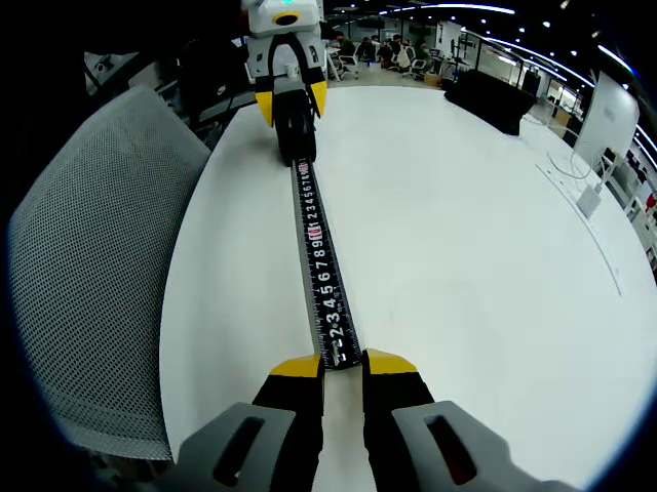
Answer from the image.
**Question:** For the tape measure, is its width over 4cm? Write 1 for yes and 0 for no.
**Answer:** 0

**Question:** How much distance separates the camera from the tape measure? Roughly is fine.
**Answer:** 14cm.

